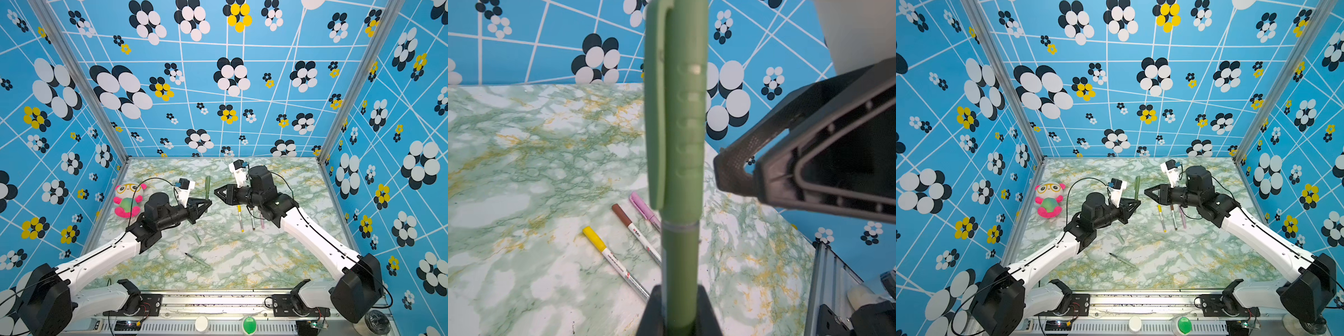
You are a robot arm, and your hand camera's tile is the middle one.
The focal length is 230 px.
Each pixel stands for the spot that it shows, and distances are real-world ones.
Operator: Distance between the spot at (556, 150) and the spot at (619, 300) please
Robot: about 26.4 cm
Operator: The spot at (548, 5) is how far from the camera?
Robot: about 46.3 cm
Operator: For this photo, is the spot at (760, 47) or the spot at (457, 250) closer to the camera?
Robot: the spot at (457, 250)
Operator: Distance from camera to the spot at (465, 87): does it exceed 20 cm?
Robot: yes
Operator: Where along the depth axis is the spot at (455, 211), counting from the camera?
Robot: about 29.1 cm
